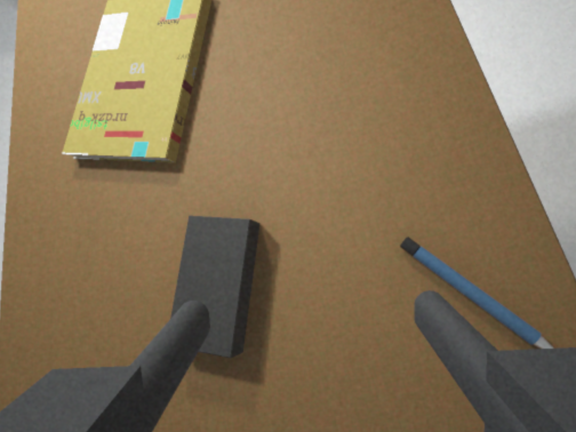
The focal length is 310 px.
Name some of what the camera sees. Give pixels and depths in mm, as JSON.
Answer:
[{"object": "box", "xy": [218, 278], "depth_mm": 284}, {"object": "marker", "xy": [476, 295], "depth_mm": 229}, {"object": "book", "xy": [140, 78], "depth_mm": 375}]

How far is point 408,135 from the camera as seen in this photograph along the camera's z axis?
0.914ft

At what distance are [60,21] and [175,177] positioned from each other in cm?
34.5

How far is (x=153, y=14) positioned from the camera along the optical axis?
0.39m

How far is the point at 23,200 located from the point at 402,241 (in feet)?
1.51

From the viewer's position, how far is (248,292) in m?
0.29

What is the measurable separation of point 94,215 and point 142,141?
0.346 ft

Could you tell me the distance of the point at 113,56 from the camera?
396mm

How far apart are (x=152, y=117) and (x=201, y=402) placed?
297mm

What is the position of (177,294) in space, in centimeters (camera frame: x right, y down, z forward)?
(-10.0, 7.1, 29.4)

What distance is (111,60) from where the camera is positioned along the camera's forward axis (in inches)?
15.60

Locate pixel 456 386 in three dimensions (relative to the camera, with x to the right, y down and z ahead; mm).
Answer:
(128, 129, 232)

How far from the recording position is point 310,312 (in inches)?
10.89

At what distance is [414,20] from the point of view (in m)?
0.30

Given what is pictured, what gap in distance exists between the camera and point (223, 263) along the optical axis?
0.28 metres
